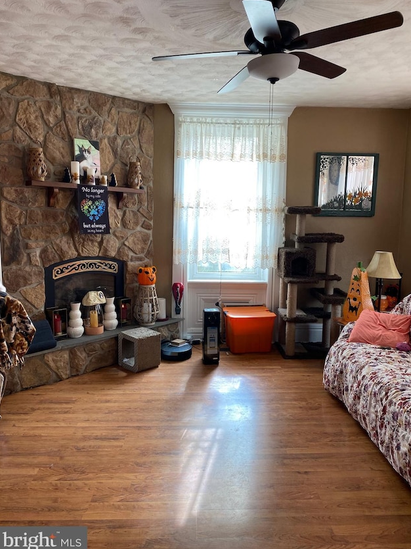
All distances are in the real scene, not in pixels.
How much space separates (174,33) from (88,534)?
280 centimetres

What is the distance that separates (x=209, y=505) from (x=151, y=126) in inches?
143

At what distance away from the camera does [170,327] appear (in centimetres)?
441

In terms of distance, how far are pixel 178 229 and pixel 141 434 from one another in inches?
91.8

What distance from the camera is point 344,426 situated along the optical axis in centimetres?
276

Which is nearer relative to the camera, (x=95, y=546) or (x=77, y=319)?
(x=95, y=546)

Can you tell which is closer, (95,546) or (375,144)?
(95,546)

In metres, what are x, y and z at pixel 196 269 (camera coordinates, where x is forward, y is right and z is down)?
(4.55, -0.10, -0.05)

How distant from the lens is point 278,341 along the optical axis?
15.1 ft

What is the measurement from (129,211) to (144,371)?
5.47ft

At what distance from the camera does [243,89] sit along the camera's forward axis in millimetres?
3703

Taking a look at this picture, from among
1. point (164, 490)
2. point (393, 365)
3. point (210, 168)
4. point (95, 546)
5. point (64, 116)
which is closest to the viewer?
point (95, 546)

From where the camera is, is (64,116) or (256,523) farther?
(64,116)

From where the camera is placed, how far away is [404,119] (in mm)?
4287

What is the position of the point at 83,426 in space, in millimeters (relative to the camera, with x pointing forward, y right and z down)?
(2717, -846, 1048)

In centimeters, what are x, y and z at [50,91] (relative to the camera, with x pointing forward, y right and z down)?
(351, -138, -163)

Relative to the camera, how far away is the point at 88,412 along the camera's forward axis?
2.92 m

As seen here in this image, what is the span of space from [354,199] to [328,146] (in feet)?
2.12

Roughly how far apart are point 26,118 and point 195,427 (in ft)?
9.46

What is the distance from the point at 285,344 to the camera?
423 cm

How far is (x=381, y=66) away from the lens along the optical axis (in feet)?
10.0

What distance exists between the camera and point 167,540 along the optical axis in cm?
176

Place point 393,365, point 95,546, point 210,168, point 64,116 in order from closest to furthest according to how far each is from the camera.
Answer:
1. point 95,546
2. point 393,365
3. point 64,116
4. point 210,168
